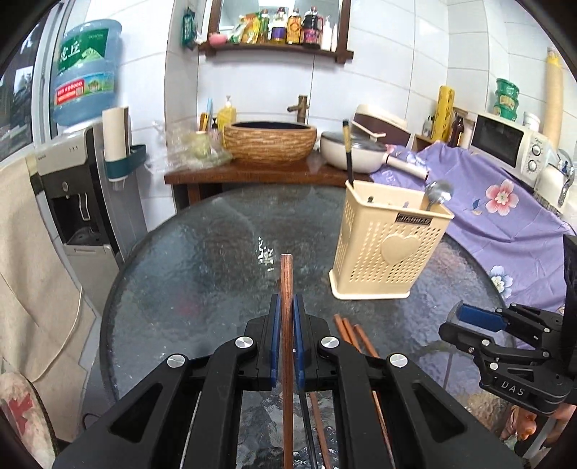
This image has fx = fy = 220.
The vector from the wooden counter near column 260, row 173 to the woven basin near column 271, row 141 has a length of five inches.
The depth gap between the metal spoon near column 438, row 193 and the farther woven basin near column 271, row 141 is seventeen inches.
The 3D distance between the spot at pixel column 146, row 160 and the cream perforated utensil holder near column 386, row 249 comes to thirty-two inches.
Along the camera's viewing axis, the spot at pixel column 362, row 268 is eleven inches out.
The camera sees the cream perforated utensil holder near column 386, row 249 at a depth of ten inches.
The black chopstick near column 348, row 152 lies at roughly ten inches from the camera.
